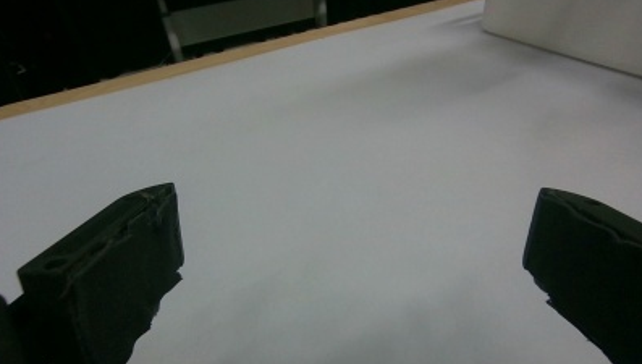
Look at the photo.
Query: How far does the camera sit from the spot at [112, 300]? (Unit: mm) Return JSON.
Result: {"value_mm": 62}
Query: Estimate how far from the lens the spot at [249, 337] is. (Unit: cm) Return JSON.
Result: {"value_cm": 16}
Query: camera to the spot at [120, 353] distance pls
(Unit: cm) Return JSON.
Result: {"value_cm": 6}
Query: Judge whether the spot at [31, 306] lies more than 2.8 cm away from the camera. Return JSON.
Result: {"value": true}
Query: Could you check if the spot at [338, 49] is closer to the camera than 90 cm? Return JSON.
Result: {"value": true}
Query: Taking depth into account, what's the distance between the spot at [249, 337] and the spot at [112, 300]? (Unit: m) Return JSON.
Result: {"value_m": 0.11}
